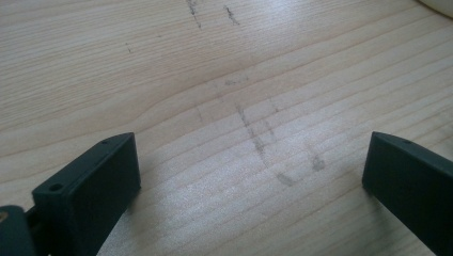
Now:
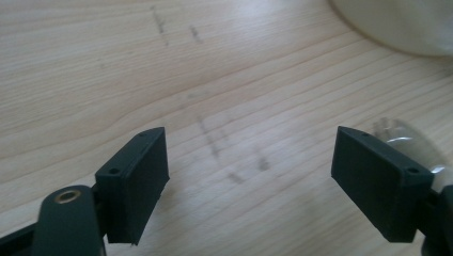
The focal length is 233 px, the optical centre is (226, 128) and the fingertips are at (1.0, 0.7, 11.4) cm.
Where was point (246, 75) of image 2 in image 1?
[291, 59]
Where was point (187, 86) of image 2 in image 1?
[224, 72]
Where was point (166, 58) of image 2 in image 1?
[199, 41]
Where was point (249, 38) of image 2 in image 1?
[292, 18]
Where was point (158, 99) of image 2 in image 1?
[192, 87]
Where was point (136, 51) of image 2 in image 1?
[166, 34]
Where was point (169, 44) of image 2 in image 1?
[202, 26]
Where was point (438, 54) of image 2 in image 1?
out of view
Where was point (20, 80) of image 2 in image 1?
[45, 67]
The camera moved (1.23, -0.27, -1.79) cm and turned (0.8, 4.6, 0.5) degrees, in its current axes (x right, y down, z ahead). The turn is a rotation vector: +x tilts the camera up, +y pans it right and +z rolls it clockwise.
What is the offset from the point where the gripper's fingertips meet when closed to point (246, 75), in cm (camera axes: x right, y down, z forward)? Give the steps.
Match in image 1: (291, 59)
Lens distortion: small
Without the rotation = (291, 59) rotated by (-0.8, -4.6, -0.5) degrees = (270, 63)
Parallax in x = 270 - 246 = 24 px
Pixels from centre = 270 - 226 = 44 px
Depth = (focal length × move right - pixels from centre × move ahead) / parallax = (233 × 1.23 - 44 × (-1.79)) / 24 = (286.59 - (-78.76)) / 24 = 365.35 / 24 = 15.2 cm
Right of the camera = (x - centre x) × depth / focal length = (246 - 226) × 15.2 / 233 = 1.3 cm
Down from the camera = (y - centre y) × depth / focal length = (75 - 128) × 15.2 / 233 = -3.5 cm
Offset = (right, down, depth) - fingertips = (1.3, -3.5, 15.2) - (1.0, 0.7, 11.4) = (0.3, -4.2, 3.8) cm
Between the fingers? no
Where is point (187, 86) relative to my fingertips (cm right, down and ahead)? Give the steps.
Match in image 1: (224, 72)
Lens distortion: small
Without the rotation = (224, 72) rotated by (-0.8, -4.6, -0.5) degrees = (205, 75)
Parallax in x = 205 - 187 = 18 px
Pixels from centre = 205 - 226 = -21 px
Depth = (focal length × move right - pixels from centre × move ahead) / parallax = (233 × 1.23 - (-21) × (-1.79)) / 18 = (286.59 - 37.59) / 18 = 249 / 18 = 13.8 cm
Right of the camera = (x - centre x) × depth / focal length = (187 - 226) × 13.8 / 233 = -2.3 cm
Down from the camera = (y - centre y) × depth / focal length = (86 - 128) × 13.8 / 233 = -2.5 cm
Offset = (right, down, depth) - fingertips = (-2.3, -2.5, 13.8) - (1.0, 0.7, 11.4) = (-3.3, -3.2, 2.4) cm
Between the fingers? no
